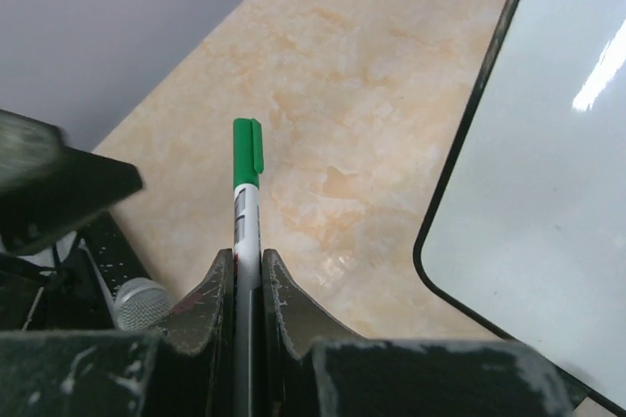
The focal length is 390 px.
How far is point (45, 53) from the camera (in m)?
0.496
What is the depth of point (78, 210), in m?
0.184
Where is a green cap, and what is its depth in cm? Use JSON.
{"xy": [248, 135], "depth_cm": 16.9}
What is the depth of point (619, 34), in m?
0.150
